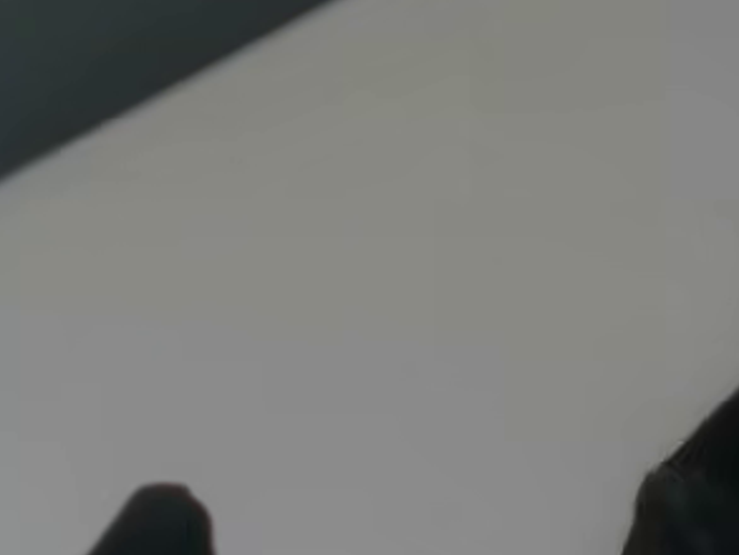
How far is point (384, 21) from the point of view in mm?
393

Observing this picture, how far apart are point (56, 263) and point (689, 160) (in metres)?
0.160

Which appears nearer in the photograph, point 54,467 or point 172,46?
point 54,467

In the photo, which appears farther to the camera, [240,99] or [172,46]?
[172,46]

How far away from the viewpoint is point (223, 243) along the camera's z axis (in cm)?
38.0

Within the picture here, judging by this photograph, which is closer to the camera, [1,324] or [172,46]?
[1,324]

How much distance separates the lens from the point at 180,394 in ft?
1.211

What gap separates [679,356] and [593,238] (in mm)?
34

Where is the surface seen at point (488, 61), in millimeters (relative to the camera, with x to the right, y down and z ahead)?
(30, -54, 380)

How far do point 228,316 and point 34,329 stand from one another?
5.2 cm

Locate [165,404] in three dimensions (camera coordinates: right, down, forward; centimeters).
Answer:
(-4.9, 3.0, 36.9)

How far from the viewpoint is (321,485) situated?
1.154 ft

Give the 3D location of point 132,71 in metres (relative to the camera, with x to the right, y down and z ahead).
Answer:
(-0.096, -0.083, 0.616)

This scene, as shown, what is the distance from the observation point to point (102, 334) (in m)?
0.381

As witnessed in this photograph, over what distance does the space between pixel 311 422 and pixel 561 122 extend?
0.093m

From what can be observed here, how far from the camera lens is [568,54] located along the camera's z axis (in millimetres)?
375

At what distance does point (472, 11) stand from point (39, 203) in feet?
0.406

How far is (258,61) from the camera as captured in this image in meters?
0.399

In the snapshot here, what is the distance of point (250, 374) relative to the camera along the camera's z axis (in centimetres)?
36.6

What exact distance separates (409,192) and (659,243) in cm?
6.1

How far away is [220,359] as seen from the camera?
369 mm
